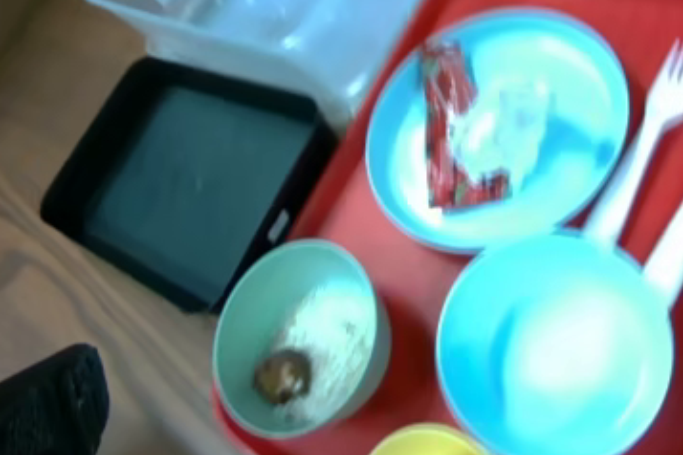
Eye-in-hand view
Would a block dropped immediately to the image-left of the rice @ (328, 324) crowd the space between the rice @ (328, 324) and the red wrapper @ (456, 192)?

no

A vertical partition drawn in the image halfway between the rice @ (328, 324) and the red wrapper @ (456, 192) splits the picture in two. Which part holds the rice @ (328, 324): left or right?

left

